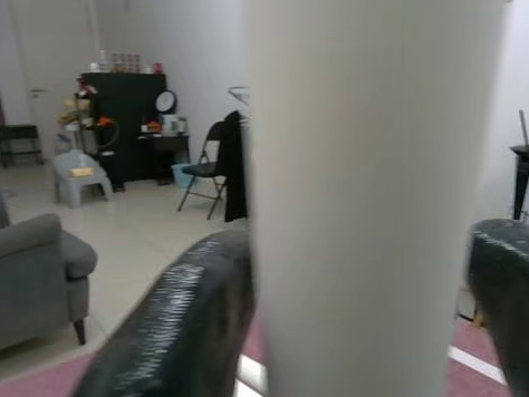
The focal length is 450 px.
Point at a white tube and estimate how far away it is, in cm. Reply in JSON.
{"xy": [375, 44], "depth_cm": 5.5}
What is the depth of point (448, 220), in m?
0.065
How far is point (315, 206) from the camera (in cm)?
6.4
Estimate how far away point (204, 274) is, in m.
0.073
